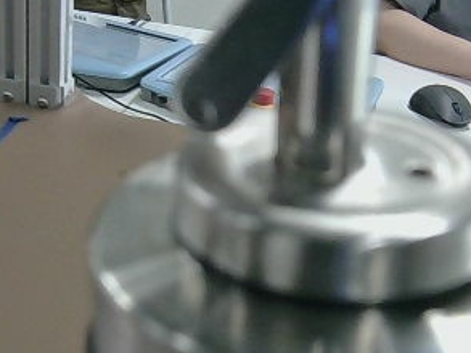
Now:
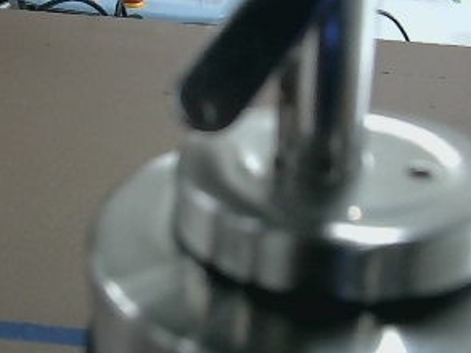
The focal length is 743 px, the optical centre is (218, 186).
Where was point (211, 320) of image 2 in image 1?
moved
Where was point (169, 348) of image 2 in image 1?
moved
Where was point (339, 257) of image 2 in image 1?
moved
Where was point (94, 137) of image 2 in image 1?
hidden
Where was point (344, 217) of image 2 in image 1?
moved
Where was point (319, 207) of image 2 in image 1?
moved
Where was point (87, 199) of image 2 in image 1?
out of view
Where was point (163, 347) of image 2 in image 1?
moved
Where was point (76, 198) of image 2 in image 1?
out of view
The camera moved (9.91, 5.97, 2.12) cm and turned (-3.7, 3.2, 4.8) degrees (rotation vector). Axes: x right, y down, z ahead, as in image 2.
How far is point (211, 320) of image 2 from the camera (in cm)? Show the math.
In image 1: it moved, so can't triangulate
Depth by eye ≈ 14.1 cm
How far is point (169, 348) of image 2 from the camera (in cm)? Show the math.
In image 1: it moved, so can't triangulate
Depth by eye ≈ 13.9 cm
